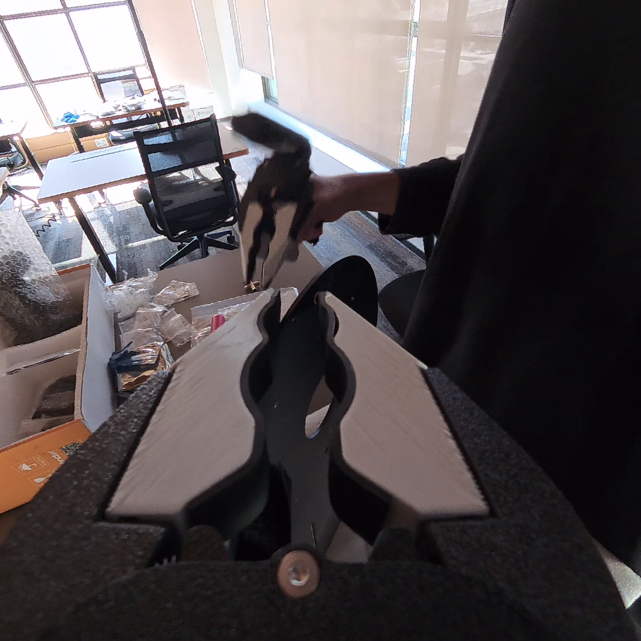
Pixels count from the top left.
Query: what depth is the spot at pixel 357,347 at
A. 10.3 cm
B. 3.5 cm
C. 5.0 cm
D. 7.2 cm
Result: A
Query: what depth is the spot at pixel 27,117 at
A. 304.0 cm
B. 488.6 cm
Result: B
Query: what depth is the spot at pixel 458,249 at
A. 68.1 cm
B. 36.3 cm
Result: B
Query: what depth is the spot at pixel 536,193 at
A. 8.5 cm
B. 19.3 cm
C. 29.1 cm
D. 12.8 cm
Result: C
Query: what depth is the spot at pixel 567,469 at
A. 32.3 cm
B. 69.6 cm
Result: A
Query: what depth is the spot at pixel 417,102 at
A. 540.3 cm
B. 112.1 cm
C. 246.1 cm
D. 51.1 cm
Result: C
